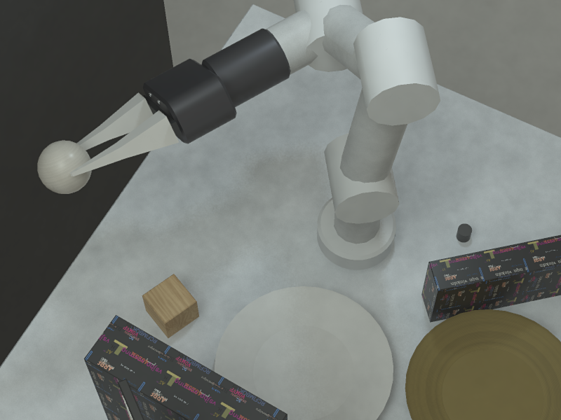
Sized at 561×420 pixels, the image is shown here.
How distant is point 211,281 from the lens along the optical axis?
1520 mm

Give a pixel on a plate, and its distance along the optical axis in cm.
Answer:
(309, 355), 146.8 cm

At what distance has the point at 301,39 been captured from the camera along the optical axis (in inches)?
52.62

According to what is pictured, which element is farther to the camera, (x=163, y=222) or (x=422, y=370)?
(x=163, y=222)

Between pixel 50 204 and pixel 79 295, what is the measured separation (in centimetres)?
32.4

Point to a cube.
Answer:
(170,306)

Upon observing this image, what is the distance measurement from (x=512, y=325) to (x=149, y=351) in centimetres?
49.9

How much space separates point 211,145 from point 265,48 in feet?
1.011

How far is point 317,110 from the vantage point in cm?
163.7

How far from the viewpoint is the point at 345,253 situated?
1.497 m

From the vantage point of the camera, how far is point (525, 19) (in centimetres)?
259.0

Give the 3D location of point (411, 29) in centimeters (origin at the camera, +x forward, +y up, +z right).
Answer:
(122.5, 17.8, 12.9)

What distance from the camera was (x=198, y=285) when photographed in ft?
4.977

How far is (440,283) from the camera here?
1.414 meters

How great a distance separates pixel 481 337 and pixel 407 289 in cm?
10.7

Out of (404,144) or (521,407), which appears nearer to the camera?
(521,407)

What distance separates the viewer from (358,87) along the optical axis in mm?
1655

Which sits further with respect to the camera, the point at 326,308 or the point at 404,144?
the point at 404,144

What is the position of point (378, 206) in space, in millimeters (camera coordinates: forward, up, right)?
(1400, 4, 110)
